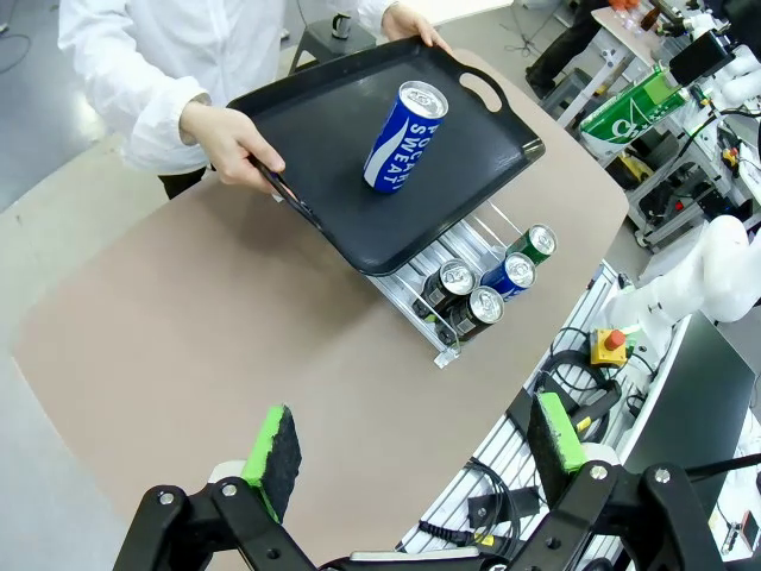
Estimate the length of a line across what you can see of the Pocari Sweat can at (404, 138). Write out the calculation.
Real size ~ 5.0 cm
Edges: (383, 128), (424, 148)
Size in the image = sqrt((424 - 383)**2 + (148 - 128)**2) = 46 px
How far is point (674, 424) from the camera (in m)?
0.828
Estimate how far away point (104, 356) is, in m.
0.499
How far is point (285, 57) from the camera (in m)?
1.970
